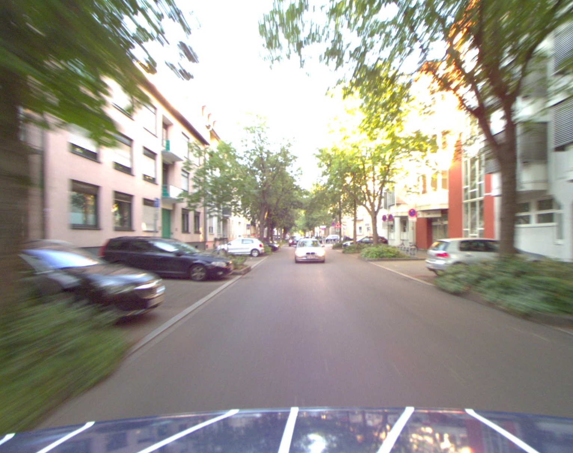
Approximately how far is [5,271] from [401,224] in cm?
3562

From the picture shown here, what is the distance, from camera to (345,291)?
10.3 m

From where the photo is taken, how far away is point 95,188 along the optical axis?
51.0 feet

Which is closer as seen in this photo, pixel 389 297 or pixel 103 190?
pixel 389 297

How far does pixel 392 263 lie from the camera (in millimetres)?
20222

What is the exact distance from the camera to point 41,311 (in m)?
4.37

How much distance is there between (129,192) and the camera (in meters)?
18.3

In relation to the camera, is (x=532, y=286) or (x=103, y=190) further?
(x=103, y=190)

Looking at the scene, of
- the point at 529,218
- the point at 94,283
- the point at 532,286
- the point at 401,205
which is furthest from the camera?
the point at 401,205

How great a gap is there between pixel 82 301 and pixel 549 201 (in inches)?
698

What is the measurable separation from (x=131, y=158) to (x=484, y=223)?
2048 cm

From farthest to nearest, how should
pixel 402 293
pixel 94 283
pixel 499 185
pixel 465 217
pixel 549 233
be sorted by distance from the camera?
pixel 465 217 > pixel 549 233 > pixel 402 293 > pixel 499 185 > pixel 94 283

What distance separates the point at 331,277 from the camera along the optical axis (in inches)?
533

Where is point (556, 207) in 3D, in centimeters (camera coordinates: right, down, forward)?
(1163, -80, 1436)

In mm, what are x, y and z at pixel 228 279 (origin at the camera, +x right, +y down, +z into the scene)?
(-2261, 2107, 13505)

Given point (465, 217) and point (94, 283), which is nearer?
point (94, 283)

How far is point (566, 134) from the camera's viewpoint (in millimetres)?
12457

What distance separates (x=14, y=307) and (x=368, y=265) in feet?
58.2

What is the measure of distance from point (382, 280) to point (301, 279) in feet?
10.4

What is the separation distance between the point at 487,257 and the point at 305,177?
26.7m

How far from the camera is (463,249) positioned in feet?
37.8

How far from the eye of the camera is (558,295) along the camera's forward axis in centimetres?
593

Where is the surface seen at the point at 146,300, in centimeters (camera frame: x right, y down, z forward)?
(-252, 135, 619)
